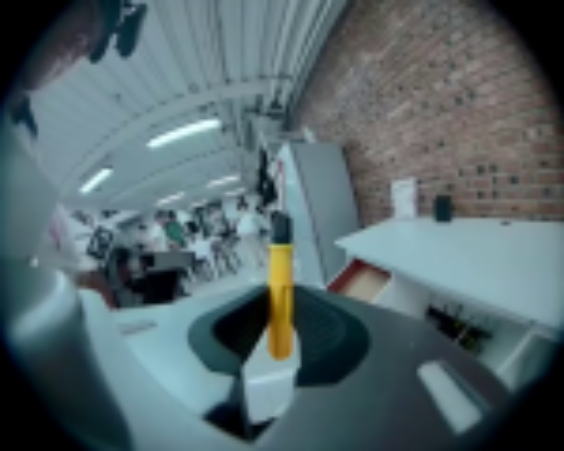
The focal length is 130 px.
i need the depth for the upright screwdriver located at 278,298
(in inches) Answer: Approximately 3.8 inches
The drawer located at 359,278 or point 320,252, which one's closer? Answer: The drawer located at 359,278
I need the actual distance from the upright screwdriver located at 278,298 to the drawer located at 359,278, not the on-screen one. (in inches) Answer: Approximately 31.4 inches
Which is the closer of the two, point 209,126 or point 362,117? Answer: Point 362,117
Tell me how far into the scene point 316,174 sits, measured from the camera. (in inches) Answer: Approximately 42.2 inches
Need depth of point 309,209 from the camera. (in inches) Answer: Approximately 42.1 inches
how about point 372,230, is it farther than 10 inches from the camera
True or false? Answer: True
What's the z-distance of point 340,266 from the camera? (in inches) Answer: Approximately 46.4 inches
